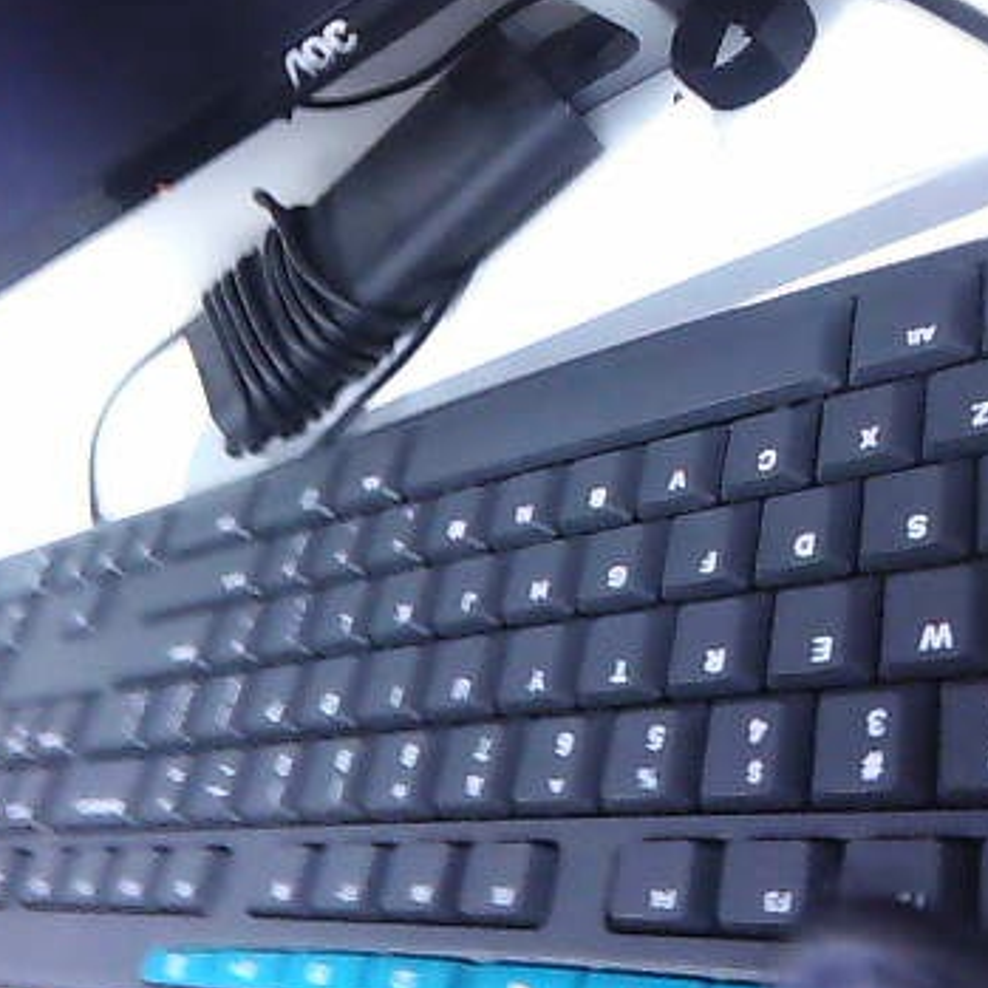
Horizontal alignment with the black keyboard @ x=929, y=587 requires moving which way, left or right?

right

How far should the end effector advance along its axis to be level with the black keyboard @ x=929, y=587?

8.7 centimeters

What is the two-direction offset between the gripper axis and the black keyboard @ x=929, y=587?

right 7.4 centimeters / down 4.3 centimeters

